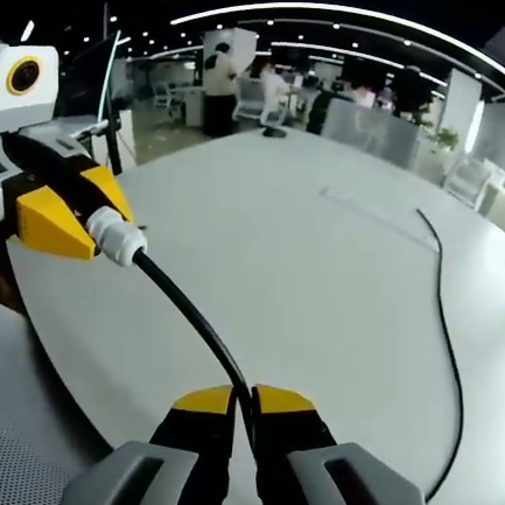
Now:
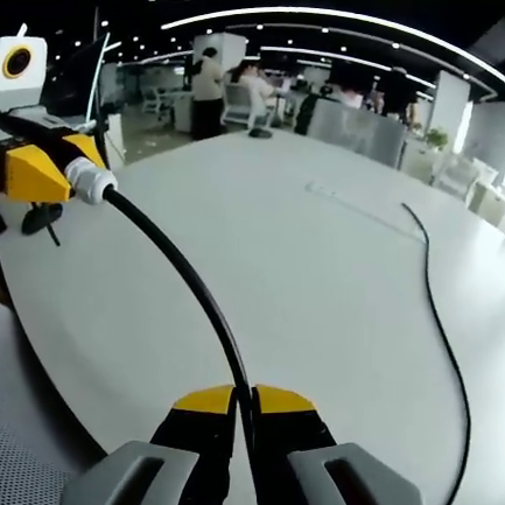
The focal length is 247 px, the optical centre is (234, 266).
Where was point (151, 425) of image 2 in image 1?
hidden
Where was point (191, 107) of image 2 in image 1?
[203, 102]
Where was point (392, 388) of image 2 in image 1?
[398, 399]
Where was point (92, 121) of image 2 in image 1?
[104, 121]
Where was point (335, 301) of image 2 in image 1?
[347, 312]
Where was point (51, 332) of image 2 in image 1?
[68, 340]
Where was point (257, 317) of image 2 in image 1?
[271, 328]
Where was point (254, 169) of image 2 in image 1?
[268, 171]
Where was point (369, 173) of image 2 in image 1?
[382, 175]
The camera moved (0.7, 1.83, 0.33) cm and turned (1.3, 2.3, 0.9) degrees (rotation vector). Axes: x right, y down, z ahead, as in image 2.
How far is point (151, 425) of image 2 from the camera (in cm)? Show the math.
In image 1: hidden, so can't triangulate
Depth by eye ≈ 16.7 cm
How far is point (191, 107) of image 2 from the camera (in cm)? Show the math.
In image 1: (203, 102)
Lens distortion: too large to triangulate
Depth by eye ≈ 323.6 cm
